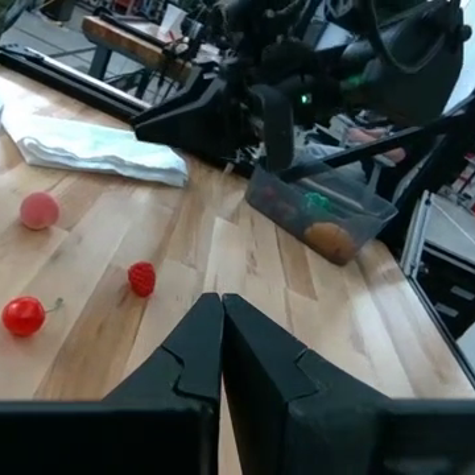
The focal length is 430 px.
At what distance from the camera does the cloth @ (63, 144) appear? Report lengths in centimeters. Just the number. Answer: 50.6
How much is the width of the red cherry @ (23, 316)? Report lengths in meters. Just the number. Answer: 0.025
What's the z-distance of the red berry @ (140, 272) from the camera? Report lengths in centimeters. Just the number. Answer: 35.2
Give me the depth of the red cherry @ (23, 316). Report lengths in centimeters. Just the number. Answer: 26.2
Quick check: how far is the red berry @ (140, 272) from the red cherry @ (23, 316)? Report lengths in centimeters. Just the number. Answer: 11.1
